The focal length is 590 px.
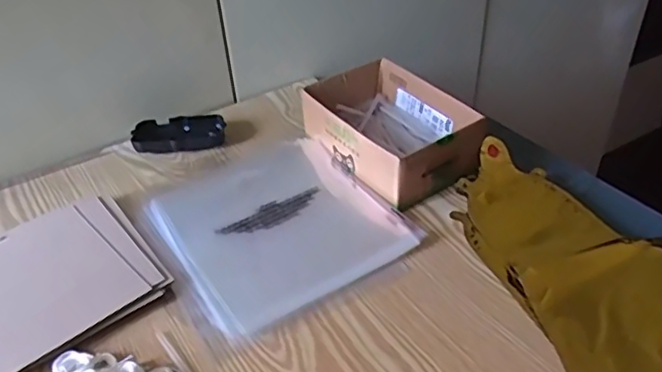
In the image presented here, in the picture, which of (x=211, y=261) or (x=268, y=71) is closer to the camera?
(x=211, y=261)

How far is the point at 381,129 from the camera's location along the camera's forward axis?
716 millimetres

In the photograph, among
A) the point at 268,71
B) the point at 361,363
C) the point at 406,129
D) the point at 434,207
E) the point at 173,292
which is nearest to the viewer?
the point at 361,363

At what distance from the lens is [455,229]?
0.601 m

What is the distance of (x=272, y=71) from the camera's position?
1090 mm

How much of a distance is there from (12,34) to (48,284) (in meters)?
0.336

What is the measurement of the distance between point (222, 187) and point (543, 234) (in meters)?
0.348

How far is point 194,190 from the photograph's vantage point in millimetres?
669

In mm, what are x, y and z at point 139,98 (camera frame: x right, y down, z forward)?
(-253, -116, 782)

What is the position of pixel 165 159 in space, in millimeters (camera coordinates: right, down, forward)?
(-204, -33, 726)

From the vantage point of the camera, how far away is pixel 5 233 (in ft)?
2.001

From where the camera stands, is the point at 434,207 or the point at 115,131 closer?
the point at 434,207

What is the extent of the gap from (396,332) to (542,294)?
0.138 m

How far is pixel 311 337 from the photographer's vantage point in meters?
0.505

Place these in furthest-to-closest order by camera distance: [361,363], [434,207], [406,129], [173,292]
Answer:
[406,129]
[434,207]
[173,292]
[361,363]

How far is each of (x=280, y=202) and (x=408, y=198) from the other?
0.137 metres

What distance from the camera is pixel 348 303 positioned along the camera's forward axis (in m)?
0.535

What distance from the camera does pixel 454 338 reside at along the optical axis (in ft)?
1.636

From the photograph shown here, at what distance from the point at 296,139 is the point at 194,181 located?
13.8 cm

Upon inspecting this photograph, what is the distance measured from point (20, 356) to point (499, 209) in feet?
1.537

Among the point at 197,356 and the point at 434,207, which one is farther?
the point at 434,207

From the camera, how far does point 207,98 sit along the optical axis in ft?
2.663

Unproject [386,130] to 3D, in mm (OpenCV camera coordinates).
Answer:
(67, -67, 716)
